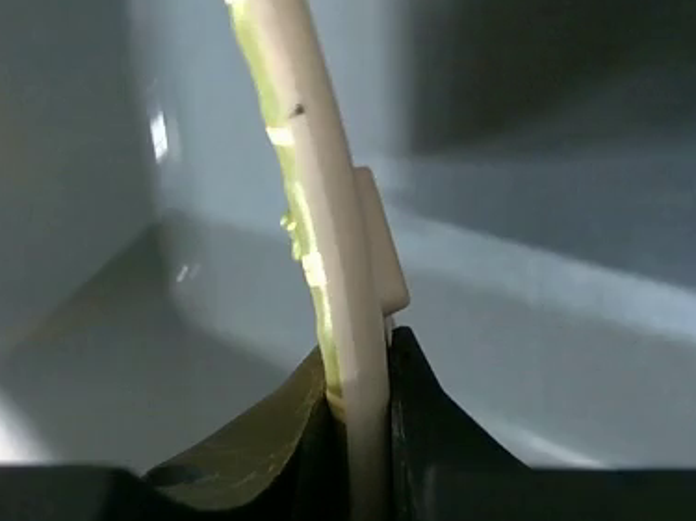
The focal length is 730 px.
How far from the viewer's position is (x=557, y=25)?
0.230m

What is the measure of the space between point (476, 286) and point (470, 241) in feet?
0.059

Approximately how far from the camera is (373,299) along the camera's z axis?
0.103m

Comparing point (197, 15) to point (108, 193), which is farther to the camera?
point (108, 193)

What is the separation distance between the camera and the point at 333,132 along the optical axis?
0.096 meters

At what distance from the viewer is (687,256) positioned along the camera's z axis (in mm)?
211

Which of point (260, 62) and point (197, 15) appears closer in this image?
point (260, 62)

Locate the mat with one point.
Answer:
[288,160]

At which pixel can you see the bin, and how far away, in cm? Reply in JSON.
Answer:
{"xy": [570, 271], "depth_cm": 24.8}

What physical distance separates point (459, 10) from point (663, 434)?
0.164 meters

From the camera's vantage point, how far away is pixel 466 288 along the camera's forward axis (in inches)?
11.51

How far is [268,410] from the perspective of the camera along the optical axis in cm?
10.0

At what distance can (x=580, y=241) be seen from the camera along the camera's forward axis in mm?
242

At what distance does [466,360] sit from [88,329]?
0.284 meters

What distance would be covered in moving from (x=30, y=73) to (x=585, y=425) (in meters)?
0.377

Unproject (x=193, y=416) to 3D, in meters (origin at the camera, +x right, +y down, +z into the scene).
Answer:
(-0.081, 0.082, 0.393)

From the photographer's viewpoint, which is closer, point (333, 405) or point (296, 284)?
point (333, 405)

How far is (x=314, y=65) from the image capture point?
9.4cm

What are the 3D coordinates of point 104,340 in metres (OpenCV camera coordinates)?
(-0.156, 0.051, 0.483)
